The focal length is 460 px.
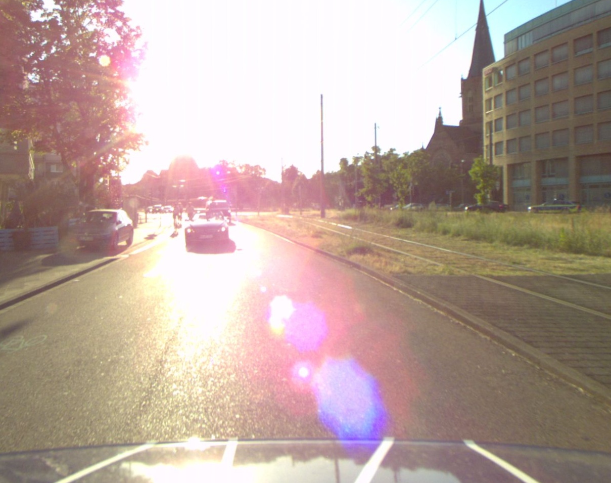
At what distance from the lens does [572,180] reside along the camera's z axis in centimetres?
6154

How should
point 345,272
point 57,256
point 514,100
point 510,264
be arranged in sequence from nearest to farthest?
point 345,272 < point 510,264 < point 57,256 < point 514,100

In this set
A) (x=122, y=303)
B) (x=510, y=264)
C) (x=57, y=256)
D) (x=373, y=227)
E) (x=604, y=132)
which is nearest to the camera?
(x=122, y=303)

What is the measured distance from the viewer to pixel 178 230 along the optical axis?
2962 cm

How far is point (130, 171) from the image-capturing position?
119 ft

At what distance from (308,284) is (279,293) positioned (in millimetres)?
997

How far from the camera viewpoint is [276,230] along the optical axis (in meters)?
26.5

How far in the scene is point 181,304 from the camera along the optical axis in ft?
25.5

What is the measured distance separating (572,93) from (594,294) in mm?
61220

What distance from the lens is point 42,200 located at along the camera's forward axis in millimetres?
15132

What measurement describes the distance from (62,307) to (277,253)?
8670mm

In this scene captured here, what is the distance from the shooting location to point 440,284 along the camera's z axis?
9.51m

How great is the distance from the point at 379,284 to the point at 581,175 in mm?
61005

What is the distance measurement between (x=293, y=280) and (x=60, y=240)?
11.1m

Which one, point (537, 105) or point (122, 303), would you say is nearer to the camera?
point (122, 303)

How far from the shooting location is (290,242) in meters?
18.2

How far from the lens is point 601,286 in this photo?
947 centimetres

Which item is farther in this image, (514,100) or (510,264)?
(514,100)

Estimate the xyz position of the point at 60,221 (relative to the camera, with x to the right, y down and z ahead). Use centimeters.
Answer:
(-961, -76, 1647)

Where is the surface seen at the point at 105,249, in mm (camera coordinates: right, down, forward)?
(-7953, 325, 16977)

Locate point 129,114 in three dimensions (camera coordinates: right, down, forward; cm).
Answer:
(-883, -624, 2113)

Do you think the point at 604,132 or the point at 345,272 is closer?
the point at 345,272

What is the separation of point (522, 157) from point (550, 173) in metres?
5.30
